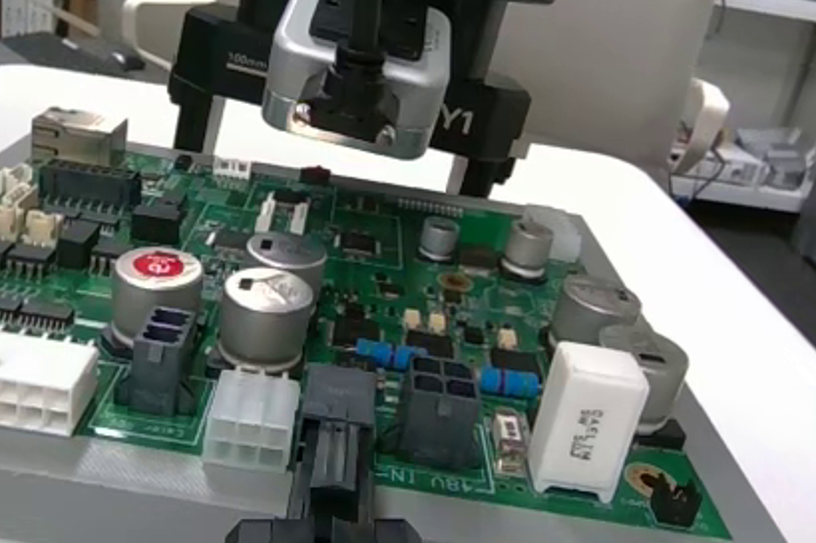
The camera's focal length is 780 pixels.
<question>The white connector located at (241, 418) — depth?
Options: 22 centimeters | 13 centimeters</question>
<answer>13 centimeters</answer>
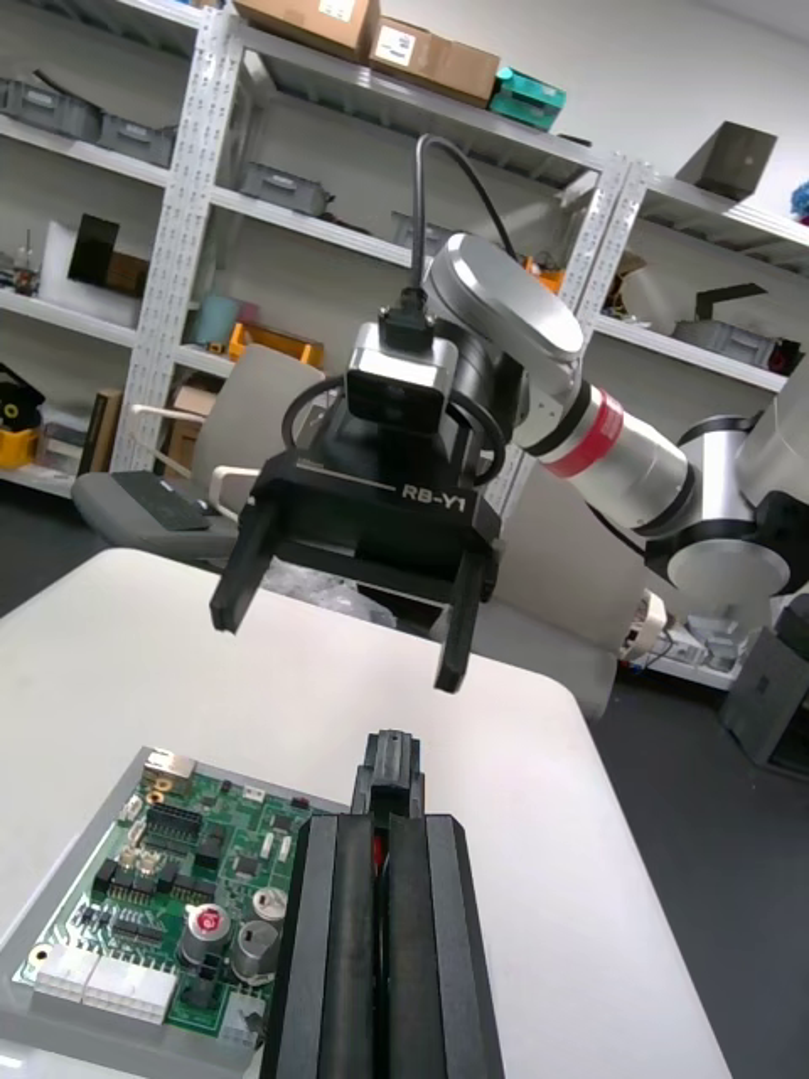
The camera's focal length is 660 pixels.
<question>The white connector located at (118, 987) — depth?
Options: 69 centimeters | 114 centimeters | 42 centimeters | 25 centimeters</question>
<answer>25 centimeters</answer>
